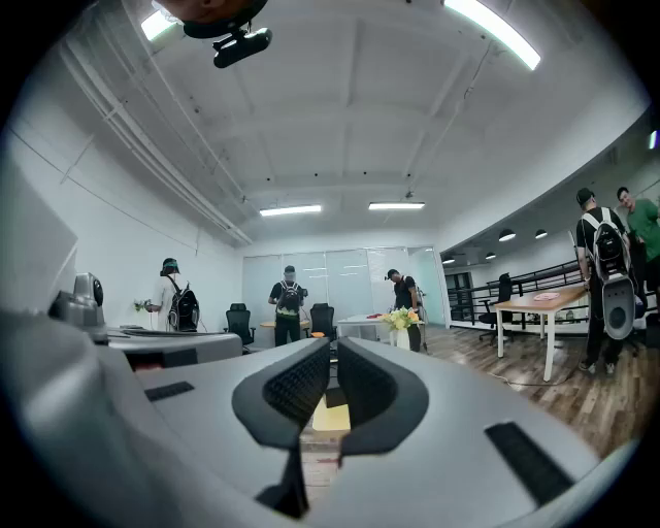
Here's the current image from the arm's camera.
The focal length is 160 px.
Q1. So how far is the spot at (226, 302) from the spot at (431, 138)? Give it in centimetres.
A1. approximately 537.8 centimetres

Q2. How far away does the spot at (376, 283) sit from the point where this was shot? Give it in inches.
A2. approximately 144.0 inches

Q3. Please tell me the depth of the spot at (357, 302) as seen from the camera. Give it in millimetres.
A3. approximately 3515 millimetres

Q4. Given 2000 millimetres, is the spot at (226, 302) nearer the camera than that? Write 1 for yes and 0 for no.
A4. 0

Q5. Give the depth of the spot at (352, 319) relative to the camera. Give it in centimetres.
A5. approximately 285.3 centimetres

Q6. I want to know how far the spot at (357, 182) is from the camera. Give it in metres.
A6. approximately 3.129 metres

